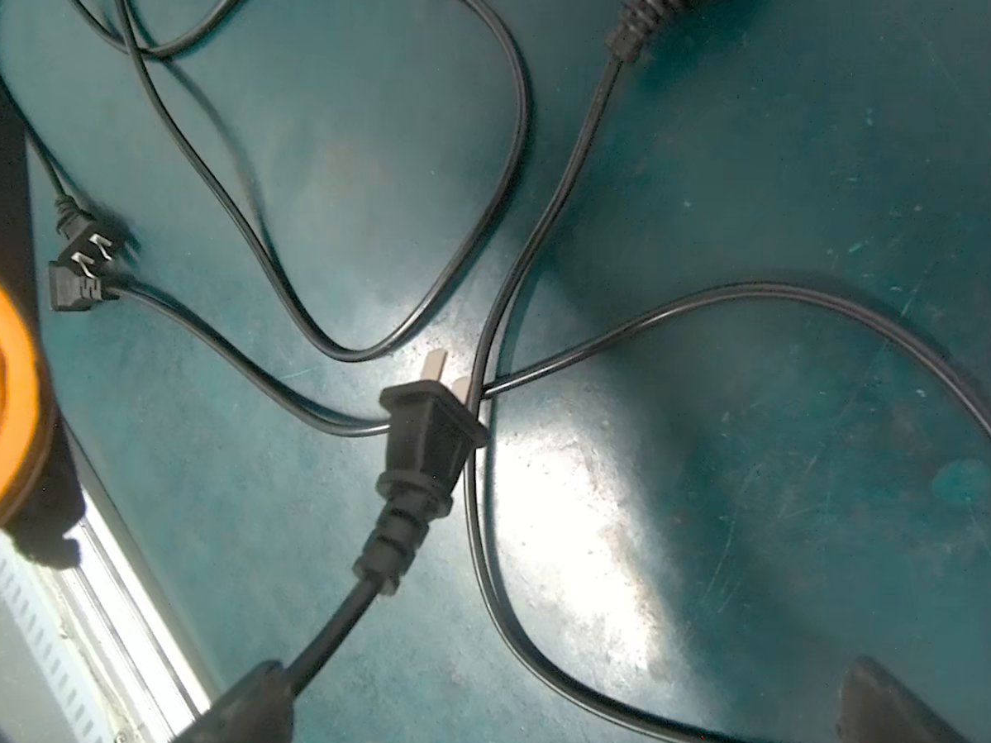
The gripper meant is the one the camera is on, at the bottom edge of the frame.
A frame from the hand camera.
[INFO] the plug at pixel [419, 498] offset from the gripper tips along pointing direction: 5.1 cm.
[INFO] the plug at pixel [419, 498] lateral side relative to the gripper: Left.
